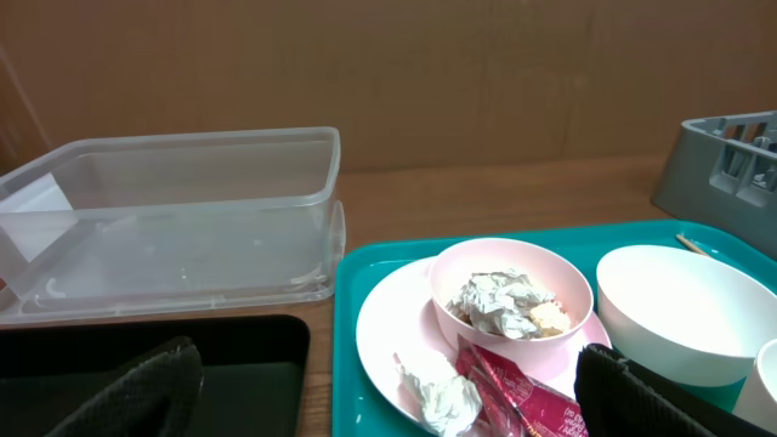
Input: Select the object farther from the gripper's fingertips: the teal tray at pixel (366,416) or the plate at pixel (397,327).
(1) the plate (2) the teal tray
Output: (1) the plate
Input: In this photo, is the gripper on the right or the left side of the red wrapper at pixel (549,412)?
(1) right (2) left
Output: (2) left
Input: which way to slide the white cup at pixel (756,402) so it lines up with the gripper, left or right in the photo?
(1) left (2) right
Output: (1) left
Input: If someone dragged the white cup at pixel (756,402) to the plate at pixel (397,327), would that drag bring the object closer to the camera or farther from it?
(1) farther (2) closer
Output: (1) farther
Input: Tell me whether the plate at pixel (397,327) needs to go down or up in the image to reach the red wrapper at pixel (549,412).
(1) down (2) up
Output: (1) down
